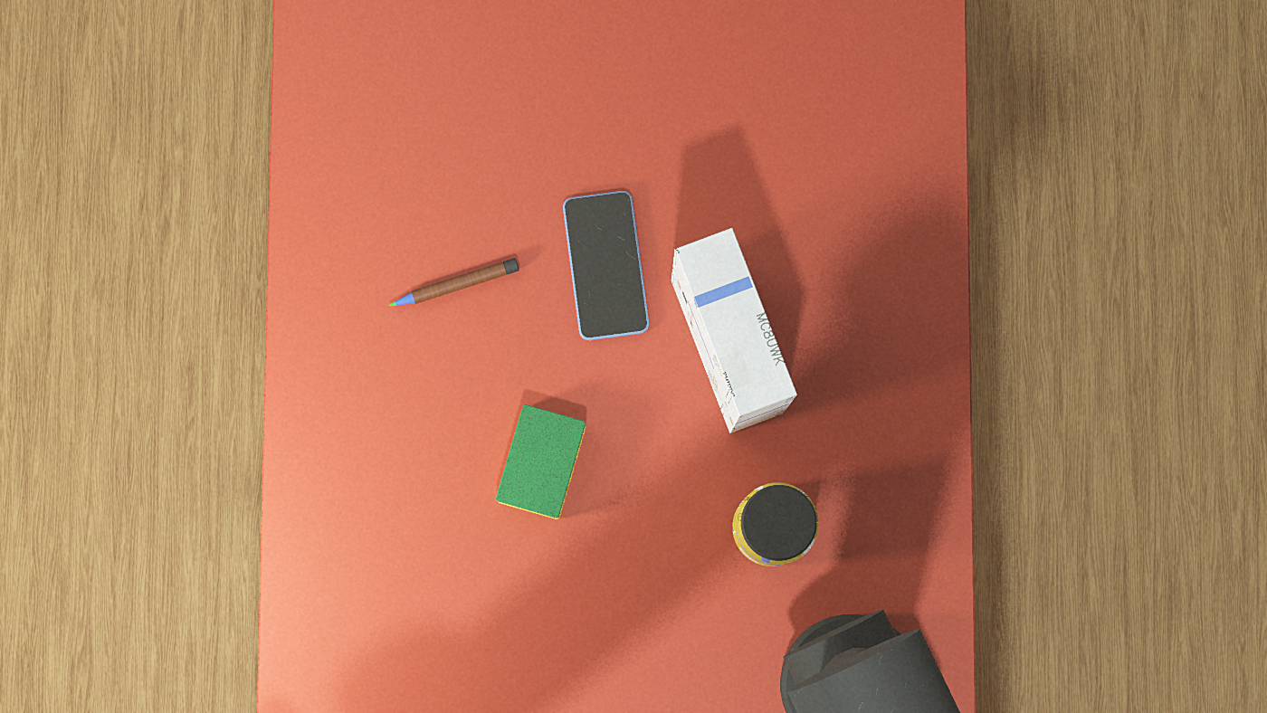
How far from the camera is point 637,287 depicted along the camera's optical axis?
7.290 feet

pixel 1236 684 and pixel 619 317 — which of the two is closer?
pixel 619 317

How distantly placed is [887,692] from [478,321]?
32.00 inches

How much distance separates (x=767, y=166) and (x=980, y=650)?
961 millimetres

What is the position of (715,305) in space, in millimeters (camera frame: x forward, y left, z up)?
(2031, -75, 47)

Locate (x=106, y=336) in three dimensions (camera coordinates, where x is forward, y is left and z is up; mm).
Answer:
(2983, 712, 27)

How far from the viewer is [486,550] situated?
2.20m

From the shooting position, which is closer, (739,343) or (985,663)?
(739,343)

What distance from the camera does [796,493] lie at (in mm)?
2083

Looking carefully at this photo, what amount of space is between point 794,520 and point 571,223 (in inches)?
15.34

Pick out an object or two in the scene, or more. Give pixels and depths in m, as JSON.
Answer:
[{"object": "box", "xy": [731, 330], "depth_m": 2.028}, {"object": "jar", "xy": [776, 525], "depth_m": 2.080}]

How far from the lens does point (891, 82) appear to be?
225.5 cm

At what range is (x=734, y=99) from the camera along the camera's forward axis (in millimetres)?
2253

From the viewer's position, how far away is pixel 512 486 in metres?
2.17

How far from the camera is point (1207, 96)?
3023mm

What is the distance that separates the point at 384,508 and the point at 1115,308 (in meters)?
1.21

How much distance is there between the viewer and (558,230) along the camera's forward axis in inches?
88.07

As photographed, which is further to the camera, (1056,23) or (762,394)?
(1056,23)
